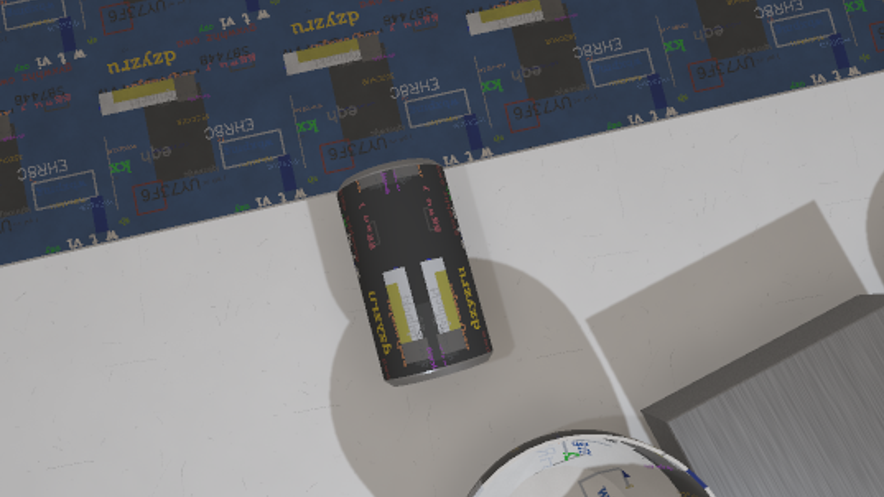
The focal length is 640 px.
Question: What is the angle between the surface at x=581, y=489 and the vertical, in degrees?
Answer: 90

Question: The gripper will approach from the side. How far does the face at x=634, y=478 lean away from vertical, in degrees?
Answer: 38

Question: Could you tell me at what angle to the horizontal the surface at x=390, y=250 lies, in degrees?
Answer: 15

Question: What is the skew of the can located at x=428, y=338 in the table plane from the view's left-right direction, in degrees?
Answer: 75

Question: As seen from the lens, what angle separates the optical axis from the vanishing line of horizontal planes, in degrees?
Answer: 84

